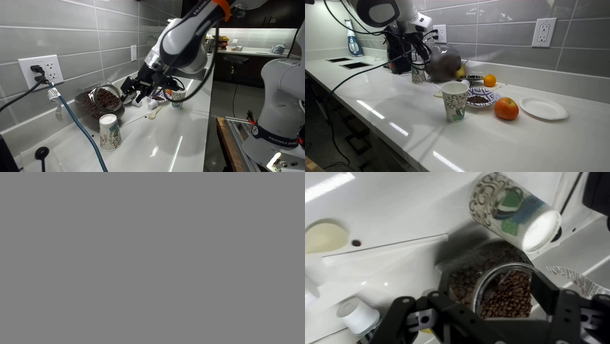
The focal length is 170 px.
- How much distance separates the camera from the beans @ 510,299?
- About 31.2 centimeters.
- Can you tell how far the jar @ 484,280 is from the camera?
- The depth is 21.9 centimeters.
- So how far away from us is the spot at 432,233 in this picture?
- Around 28.2 centimeters.
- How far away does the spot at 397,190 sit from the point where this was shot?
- 21.8 centimeters.
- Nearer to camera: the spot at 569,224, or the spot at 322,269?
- The spot at 322,269 sits closer.
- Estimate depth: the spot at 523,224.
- About 20.3 centimeters from the camera.
